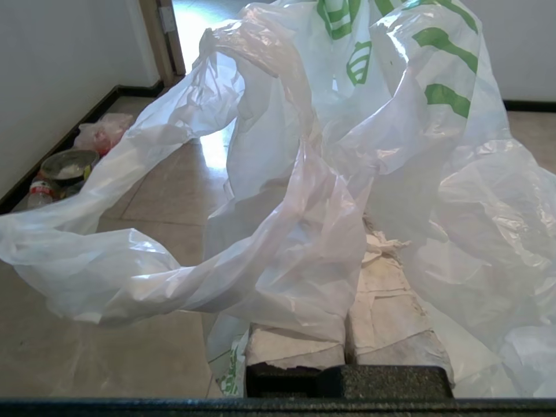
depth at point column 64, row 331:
87 cm
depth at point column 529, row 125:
141 cm
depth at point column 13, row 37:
117 cm
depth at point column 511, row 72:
142 cm
